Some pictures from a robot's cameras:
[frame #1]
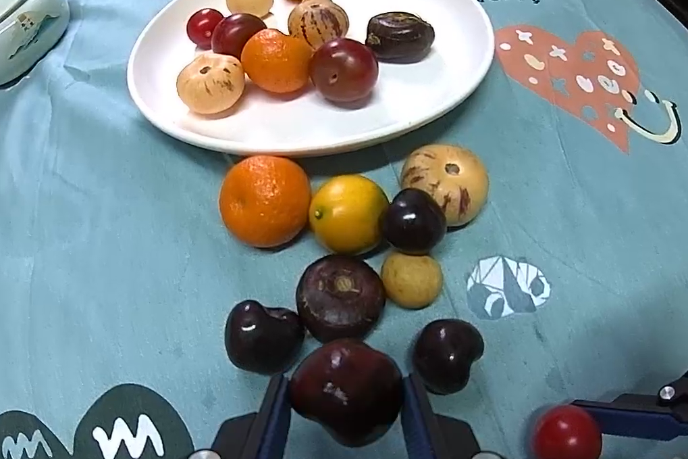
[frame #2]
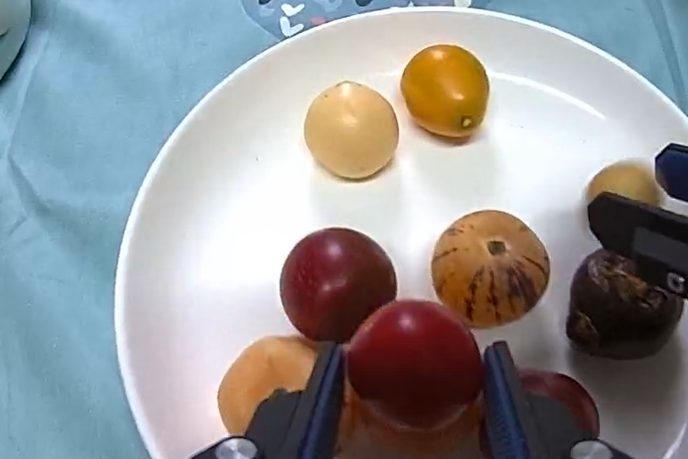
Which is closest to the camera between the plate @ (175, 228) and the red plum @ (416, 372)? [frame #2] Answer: the red plum
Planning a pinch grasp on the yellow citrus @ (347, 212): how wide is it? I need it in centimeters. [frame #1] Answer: about 3.3 cm
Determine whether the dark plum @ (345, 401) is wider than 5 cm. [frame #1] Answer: no
